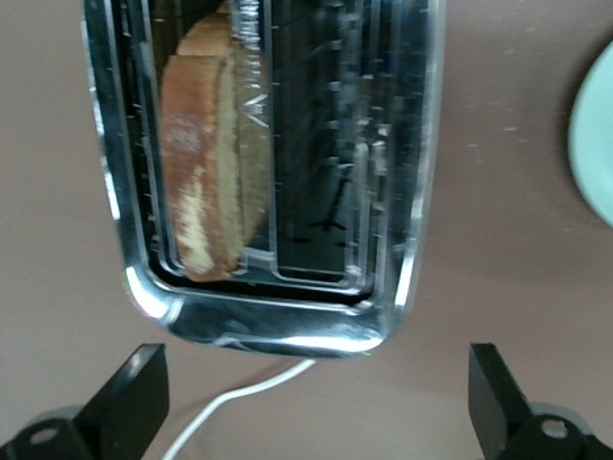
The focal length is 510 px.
- To back the gripper away from the toaster located at (256, 95) along the image's horizontal axis, should it move left or right?
- Right.
- Which way — right or left — should the gripper move to back off from the upright slice located at (206, 148)?
- Right.
- Which vertical direction in the image takes the gripper away from the upright slice located at (206, 148), down or up?
- Down.
- After the gripper moves 2.8 cm in its pointing direction, are the fingertips beyond the point level with the toaster located at (256, 95)?
- No.
